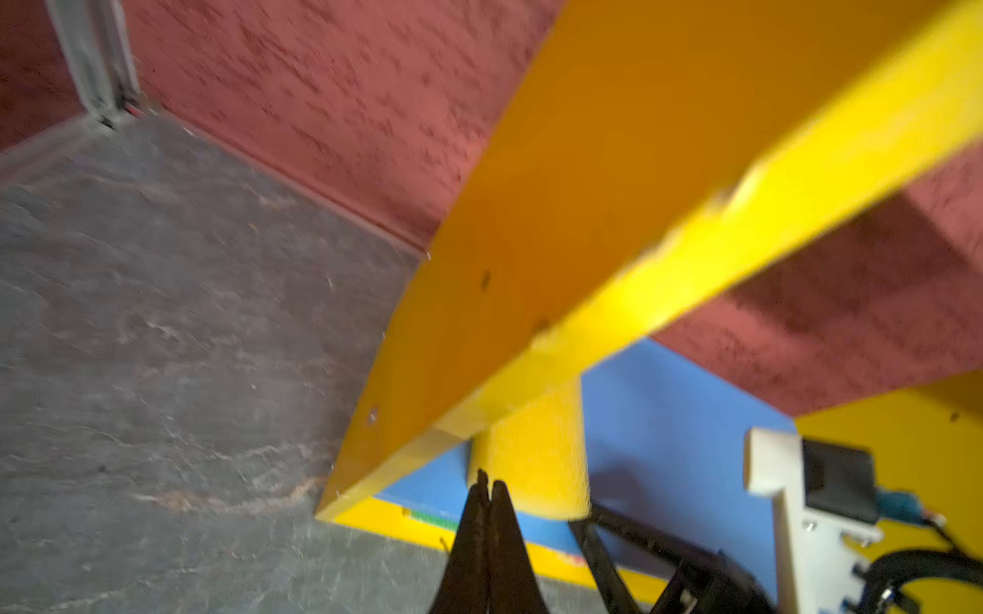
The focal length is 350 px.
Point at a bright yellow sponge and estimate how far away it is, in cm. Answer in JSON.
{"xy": [530, 453], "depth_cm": 20.1}
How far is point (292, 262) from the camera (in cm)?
36.9
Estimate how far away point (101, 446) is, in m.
0.236
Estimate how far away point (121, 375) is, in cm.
25.9
